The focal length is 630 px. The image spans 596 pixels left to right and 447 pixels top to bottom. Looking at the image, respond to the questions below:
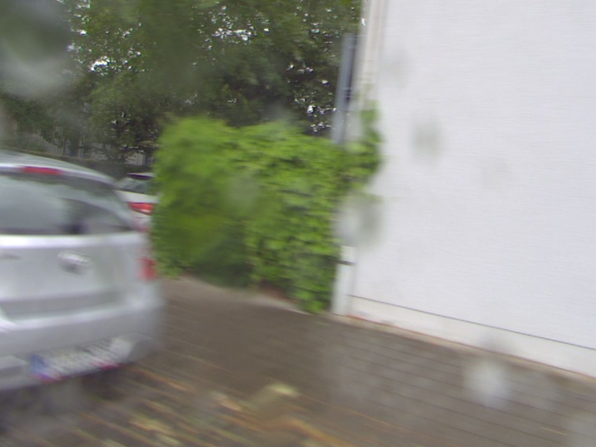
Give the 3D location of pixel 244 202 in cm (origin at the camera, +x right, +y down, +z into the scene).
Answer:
(-67, -26, 789)

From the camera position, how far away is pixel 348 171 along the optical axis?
718cm

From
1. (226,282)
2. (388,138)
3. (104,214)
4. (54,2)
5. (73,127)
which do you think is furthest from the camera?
(73,127)

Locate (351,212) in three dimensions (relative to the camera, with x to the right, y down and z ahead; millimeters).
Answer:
(612, -122, 7148)

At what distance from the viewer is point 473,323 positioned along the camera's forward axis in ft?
21.4

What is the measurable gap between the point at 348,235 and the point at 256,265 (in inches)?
55.6

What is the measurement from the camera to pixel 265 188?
776cm

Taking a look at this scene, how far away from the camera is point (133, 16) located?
29.1 feet

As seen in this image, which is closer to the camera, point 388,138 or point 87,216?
point 87,216

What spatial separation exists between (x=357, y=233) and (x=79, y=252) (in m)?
4.15

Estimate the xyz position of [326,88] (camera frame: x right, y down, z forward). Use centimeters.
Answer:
(116, -525, 2515)

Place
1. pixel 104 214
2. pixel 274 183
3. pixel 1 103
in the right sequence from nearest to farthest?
1. pixel 104 214
2. pixel 274 183
3. pixel 1 103

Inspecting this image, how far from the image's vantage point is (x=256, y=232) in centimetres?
779

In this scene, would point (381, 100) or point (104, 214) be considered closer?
point (104, 214)

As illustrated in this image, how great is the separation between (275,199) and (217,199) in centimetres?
96

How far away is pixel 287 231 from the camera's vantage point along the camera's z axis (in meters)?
7.56

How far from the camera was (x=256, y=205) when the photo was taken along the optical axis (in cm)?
777

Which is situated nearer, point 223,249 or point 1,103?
point 223,249

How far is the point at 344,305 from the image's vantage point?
284 inches

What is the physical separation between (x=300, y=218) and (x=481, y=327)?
7.78ft

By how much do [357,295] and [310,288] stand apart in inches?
21.2

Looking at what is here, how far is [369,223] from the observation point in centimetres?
722

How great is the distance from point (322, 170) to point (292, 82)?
64.2 ft
